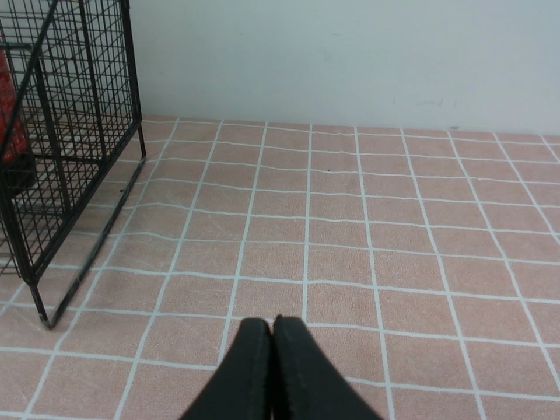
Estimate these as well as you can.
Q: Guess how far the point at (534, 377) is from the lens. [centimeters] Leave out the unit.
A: 34.6
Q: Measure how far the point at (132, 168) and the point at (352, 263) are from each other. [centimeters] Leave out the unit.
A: 25.0
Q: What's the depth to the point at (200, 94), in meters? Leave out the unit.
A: 0.650
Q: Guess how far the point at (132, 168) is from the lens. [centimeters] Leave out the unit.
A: 53.7
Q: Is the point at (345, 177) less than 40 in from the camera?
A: Yes
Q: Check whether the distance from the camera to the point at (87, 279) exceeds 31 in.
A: No
